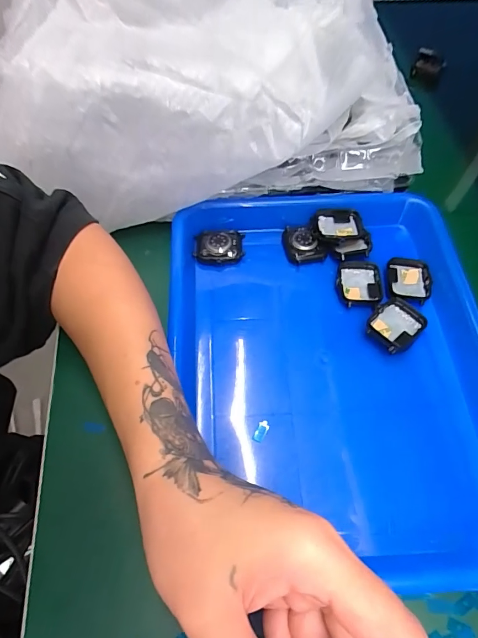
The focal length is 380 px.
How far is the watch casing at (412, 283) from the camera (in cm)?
34.3
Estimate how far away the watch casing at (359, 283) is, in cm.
34.0
